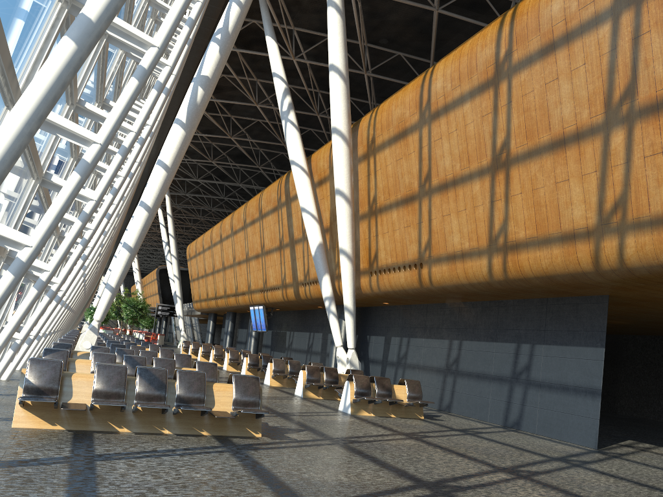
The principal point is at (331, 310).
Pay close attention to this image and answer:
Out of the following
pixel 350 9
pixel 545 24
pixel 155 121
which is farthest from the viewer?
pixel 350 9

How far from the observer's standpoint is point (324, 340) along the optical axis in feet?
79.2

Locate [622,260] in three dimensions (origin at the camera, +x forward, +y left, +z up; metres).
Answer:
(8.99, -4.58, 0.79)

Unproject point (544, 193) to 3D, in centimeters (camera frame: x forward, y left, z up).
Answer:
(1022, -382, 210)

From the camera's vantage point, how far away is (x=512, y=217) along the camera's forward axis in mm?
11038

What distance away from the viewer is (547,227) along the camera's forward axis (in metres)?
10.3

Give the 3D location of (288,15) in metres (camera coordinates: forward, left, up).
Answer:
(26.90, 2.03, 13.92)

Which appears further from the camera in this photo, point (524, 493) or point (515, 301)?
point (515, 301)

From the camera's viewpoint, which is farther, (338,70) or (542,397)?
(338,70)

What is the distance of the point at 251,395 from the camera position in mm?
8388

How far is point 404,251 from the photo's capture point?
14.8m

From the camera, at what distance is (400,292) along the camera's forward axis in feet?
51.1

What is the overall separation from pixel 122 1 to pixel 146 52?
9.55 feet

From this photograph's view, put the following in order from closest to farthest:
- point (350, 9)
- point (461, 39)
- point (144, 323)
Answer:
point (350, 9)
point (461, 39)
point (144, 323)

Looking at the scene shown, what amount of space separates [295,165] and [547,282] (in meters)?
10.9

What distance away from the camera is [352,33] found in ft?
96.5

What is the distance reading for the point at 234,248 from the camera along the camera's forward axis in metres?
30.7

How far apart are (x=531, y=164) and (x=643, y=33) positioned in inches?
108

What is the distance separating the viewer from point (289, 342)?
2819 centimetres

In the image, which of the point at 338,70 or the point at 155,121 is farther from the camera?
the point at 338,70

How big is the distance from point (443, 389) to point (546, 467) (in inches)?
294

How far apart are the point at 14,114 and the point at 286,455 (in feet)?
17.9

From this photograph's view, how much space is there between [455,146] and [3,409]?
9.86 meters
